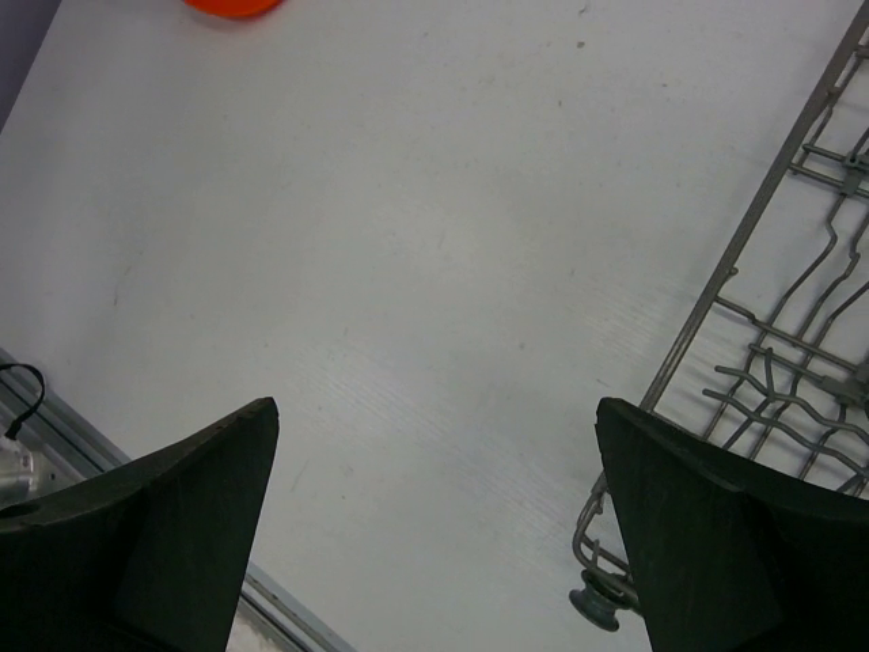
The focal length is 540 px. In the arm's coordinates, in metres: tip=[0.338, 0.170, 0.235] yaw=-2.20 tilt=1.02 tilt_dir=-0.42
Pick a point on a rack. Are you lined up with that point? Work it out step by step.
Rack: pixel (761, 347)
Spot straight below the gripper: (545, 407)
Gap right in the image ~ 0.138 m
Gap up in the image ~ 0.037 m
Image right, in the arm's axes = (cos(yaw), sin(yaw)) = (cos(-2.20), sin(-2.20)) = (-0.589, -0.808)
Image up, in the arm's axes = (-sin(yaw), cos(yaw)) = (0.808, -0.589)
Move = gap right * image right + gap up * image up = 0.138 * (-0.589, -0.808) + 0.037 * (0.808, -0.589) = (-0.051, -0.133) m
New position = tip + move = (0.338, 0.170) + (-0.051, -0.133) = (0.287, 0.037) m
Length of the move = sqrt((-0.051)**2 + (-0.133)**2) = 0.142 m
Lined up (within 0.02 m)? 0.142 >= 0.02, so no
